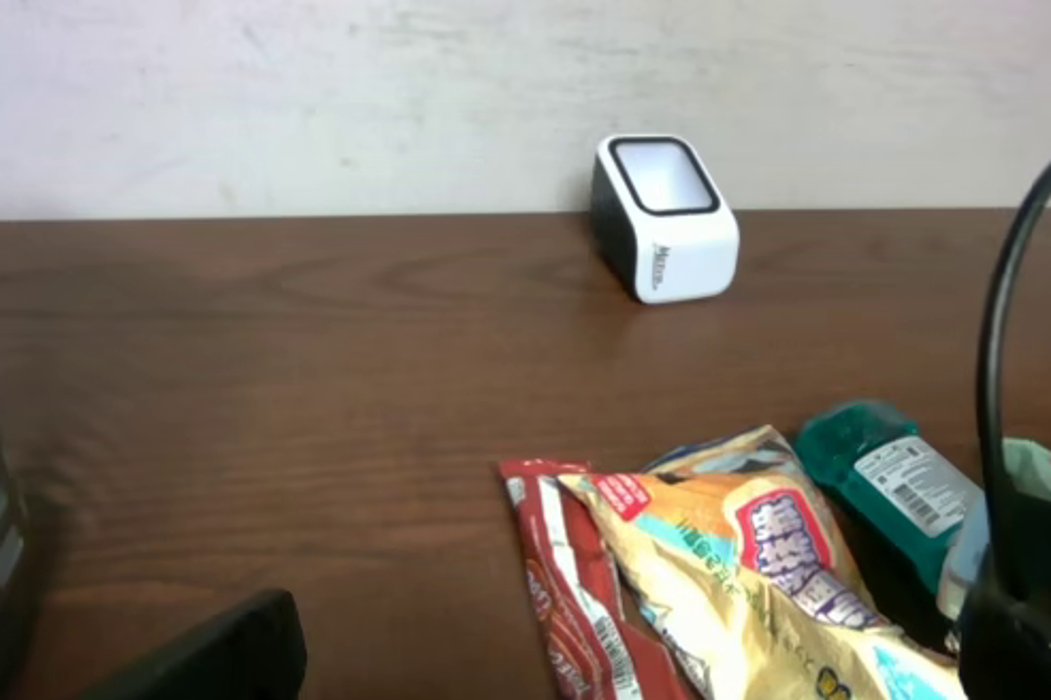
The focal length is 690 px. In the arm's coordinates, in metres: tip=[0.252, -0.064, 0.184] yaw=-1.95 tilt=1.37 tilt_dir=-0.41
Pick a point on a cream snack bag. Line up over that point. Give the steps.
Cream snack bag: at (796, 639)
Going straight down, the gripper lands: below the picture
Offset right in the picture: about 0.091 m
Offset up in the picture: about 0.099 m
Picture right, in the arm's axes = (cos(yaw), sin(yaw)) = (cos(-1.95), sin(-1.95)) = (-0.370, -0.929)
Picture up, in the arm's axes = (-sin(yaw), cos(yaw)) = (0.929, -0.370)
Move = offset right * picture right + offset up * picture up = 0.091 * (-0.370, -0.929) + 0.099 * (0.929, -0.370) = (0.058, -0.121) m
New position = tip + move = (0.252, -0.064) + (0.058, -0.121) = (0.310, -0.185) m
Distance to move = sqrt(0.058^2 + (-0.121)^2) = 0.134 m
Already lined up (within 0.02 m)? 0.134 >= 0.02, so no
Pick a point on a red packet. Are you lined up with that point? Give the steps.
Red packet: at (578, 628)
Going straight down, the gripper lands: below the picture
Offset right in the picture: about 0.008 m
Offset up in the picture: about 0.108 m
Picture right, in the arm's axes = (cos(yaw), sin(yaw)) = (cos(-1.95), sin(-1.95)) = (-0.370, -0.929)
Picture up, in the arm's axes = (-sin(yaw), cos(yaw)) = (0.929, -0.370)
Move = offset right * picture right + offset up * picture up = 0.008 * (-0.370, -0.929) + 0.108 * (0.929, -0.370) = (0.097, -0.047) m
New position = tip + move = (0.252, -0.064) + (0.097, -0.047) = (0.349, -0.111) m
Distance to move = sqrt(0.097^2 + (-0.047)^2) = 0.108 m
Lined up (within 0.02 m)? 0.108 >= 0.02, so no
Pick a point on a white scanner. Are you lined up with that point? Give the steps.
White scanner: at (666, 214)
Going straight down, the gripper lands: below the picture
Offset right in the picture: about 0.048 m
Offset up in the picture: about 0.427 m
Picture right, in the arm's axes = (cos(yaw), sin(yaw)) = (cos(-1.95), sin(-1.95)) = (-0.370, -0.929)
Picture up, in the arm's axes = (-sin(yaw), cos(yaw)) = (0.929, -0.370)
Move = offset right * picture right + offset up * picture up = 0.048 * (-0.370, -0.929) + 0.427 * (0.929, -0.370) = (0.379, -0.203) m
New position = tip + move = (0.252, -0.064) + (0.379, -0.203) = (0.631, -0.267) m
Distance to move = sqrt(0.379^2 + (-0.203)^2) = 0.430 m
Lined up (within 0.02 m)? 0.430 >= 0.02, so no
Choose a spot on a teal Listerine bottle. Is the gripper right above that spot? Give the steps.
Teal Listerine bottle: at (902, 489)
Going straight down, the gripper lands: below the picture
Offset right in the picture: about 0.170 m
Offset up in the picture: about 0.197 m
Picture right, in the arm's axes = (cos(yaw), sin(yaw)) = (cos(-1.95), sin(-1.95)) = (-0.370, -0.929)
Picture up, in the arm's axes = (-sin(yaw), cos(yaw)) = (0.929, -0.370)
Move = offset right * picture right + offset up * picture up = 0.170 * (-0.370, -0.929) + 0.197 * (0.929, -0.370) = (0.120, -0.231) m
New position = tip + move = (0.252, -0.064) + (0.120, -0.231) = (0.372, -0.295) m
Distance to move = sqrt(0.120^2 + (-0.231)^2) = 0.260 m
Lined up (within 0.02 m)? 0.260 >= 0.02, so no
